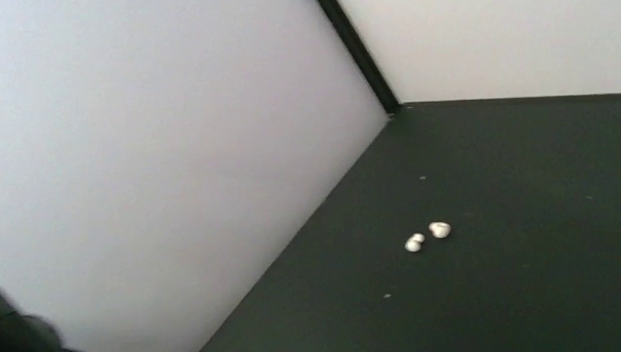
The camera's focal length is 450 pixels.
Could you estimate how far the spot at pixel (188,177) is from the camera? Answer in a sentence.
From the lens, the spot at pixel (188,177) is about 76.2 centimetres away.

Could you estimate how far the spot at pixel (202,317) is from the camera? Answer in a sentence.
From the lens, the spot at pixel (202,317) is about 78.5 centimetres away.

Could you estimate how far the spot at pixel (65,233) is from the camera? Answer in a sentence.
From the lens, the spot at pixel (65,233) is about 66.9 centimetres away.

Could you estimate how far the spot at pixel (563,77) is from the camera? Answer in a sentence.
From the lens, the spot at pixel (563,77) is about 64.6 centimetres away.

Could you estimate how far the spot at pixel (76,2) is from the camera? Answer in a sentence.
From the lens, the spot at pixel (76,2) is about 66.2 centimetres away.

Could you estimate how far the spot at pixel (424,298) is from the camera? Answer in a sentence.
From the lens, the spot at pixel (424,298) is about 54.0 centimetres away.

